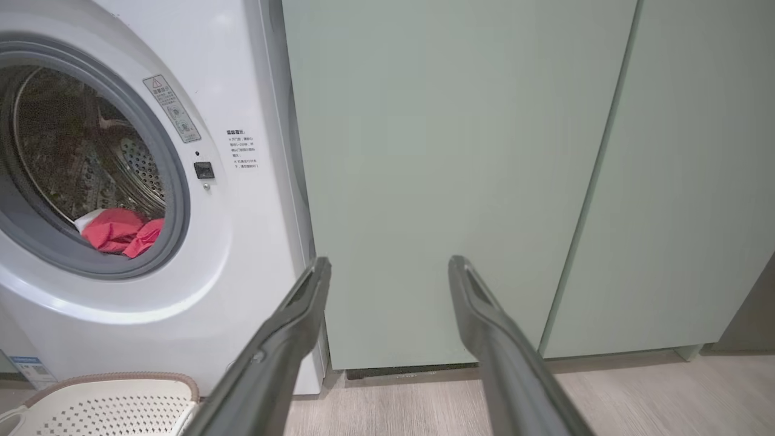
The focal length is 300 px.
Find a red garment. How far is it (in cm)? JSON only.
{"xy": [109, 232], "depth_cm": 52.2}
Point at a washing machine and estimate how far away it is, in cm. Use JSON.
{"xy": [149, 131], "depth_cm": 38.0}
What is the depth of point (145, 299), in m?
0.506
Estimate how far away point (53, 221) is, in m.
0.501
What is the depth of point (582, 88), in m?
0.384
